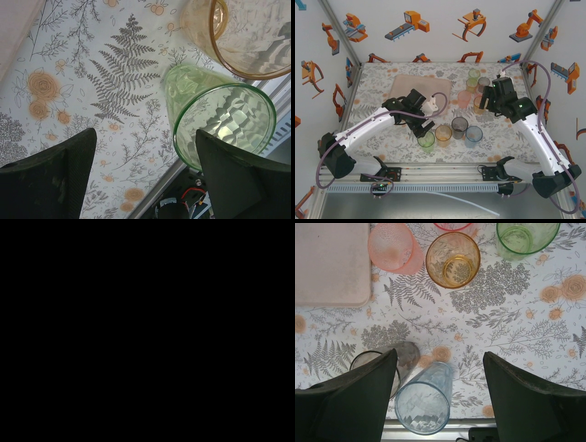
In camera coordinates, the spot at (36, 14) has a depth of 0.220 metres.
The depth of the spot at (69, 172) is 0.098 metres.
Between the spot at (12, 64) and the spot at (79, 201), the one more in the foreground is the spot at (79, 201).
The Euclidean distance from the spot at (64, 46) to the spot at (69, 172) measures 0.197 metres.
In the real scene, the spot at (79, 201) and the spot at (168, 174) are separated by 0.260 metres, point to point.
